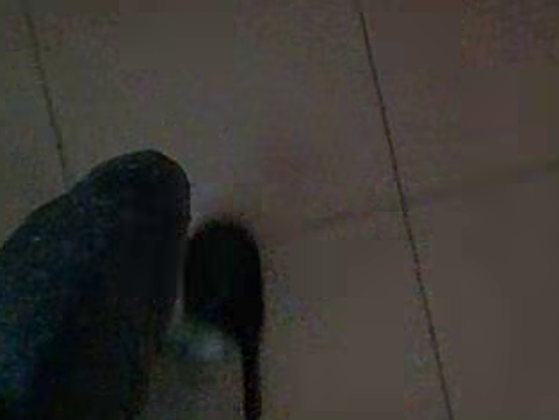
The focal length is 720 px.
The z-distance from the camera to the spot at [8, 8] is 645 millimetres.
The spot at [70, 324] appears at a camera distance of 67 millimetres.
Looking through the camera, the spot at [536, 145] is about 663 millimetres away.
